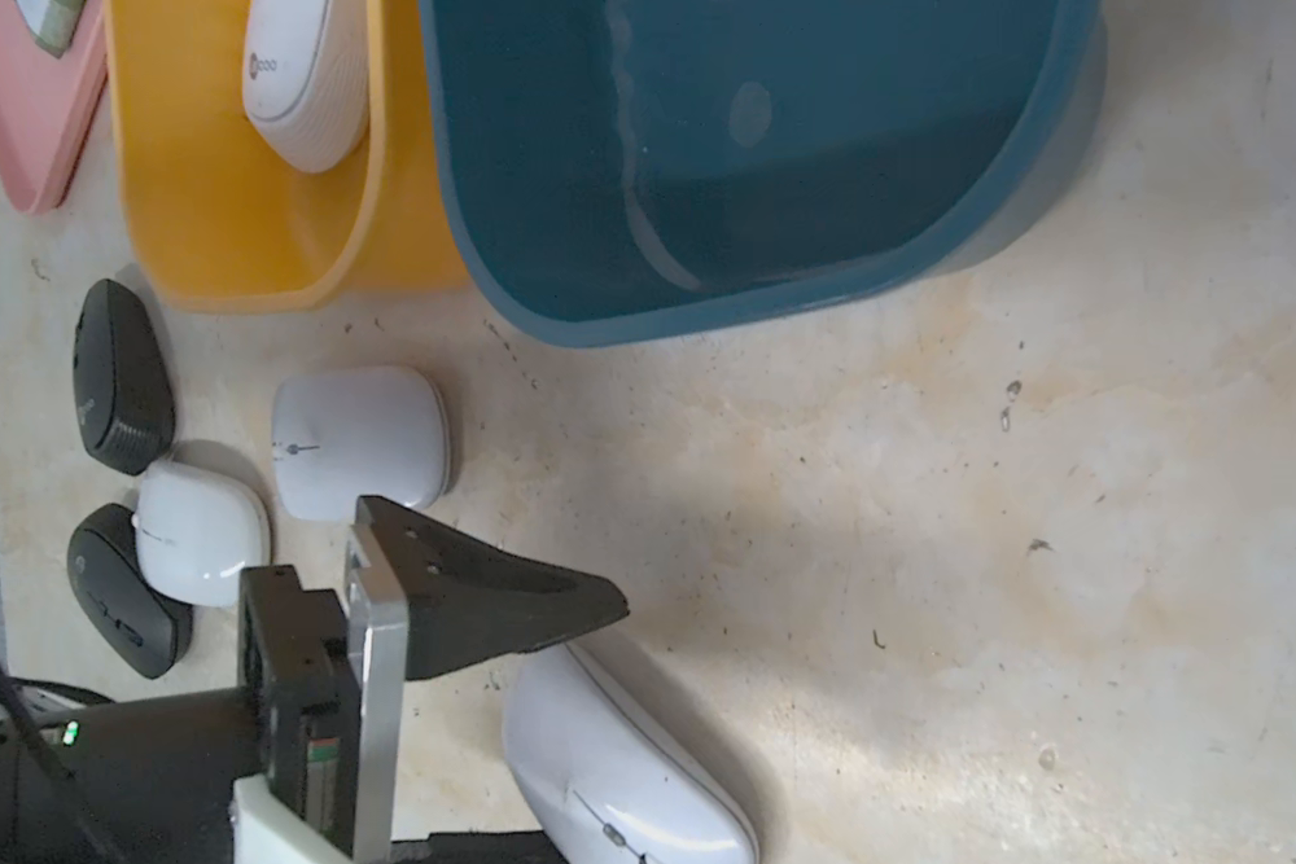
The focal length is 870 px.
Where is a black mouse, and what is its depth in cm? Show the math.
Location: (147, 625)
Edges: (82, 524), (173, 664)
Size in the image = √((173 - 82)² + (664 - 524)²) = 167 px
Real size ≈ 8.5 cm
Depth = focal length · real size / size in the image = 870 · 8.5 / 167 = 44.3 cm
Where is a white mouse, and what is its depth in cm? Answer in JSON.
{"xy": [648, 829], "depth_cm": 27.5}
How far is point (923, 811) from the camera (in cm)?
23.8
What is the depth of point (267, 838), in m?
0.186
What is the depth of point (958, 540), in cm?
22.4
